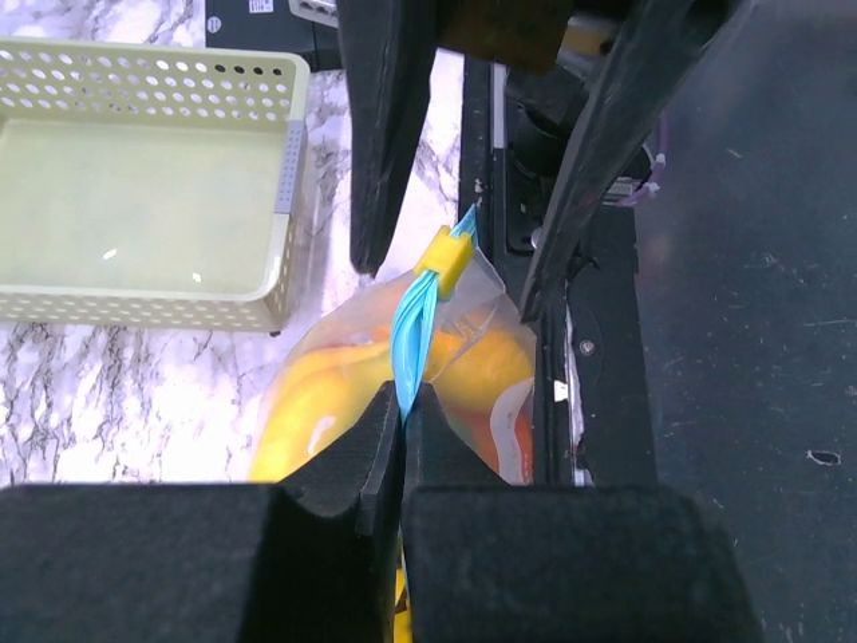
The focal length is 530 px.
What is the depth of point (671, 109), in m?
0.52
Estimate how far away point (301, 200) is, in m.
0.46
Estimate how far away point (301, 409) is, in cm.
20.1
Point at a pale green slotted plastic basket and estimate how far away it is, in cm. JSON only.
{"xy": [153, 161], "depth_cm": 45.7}
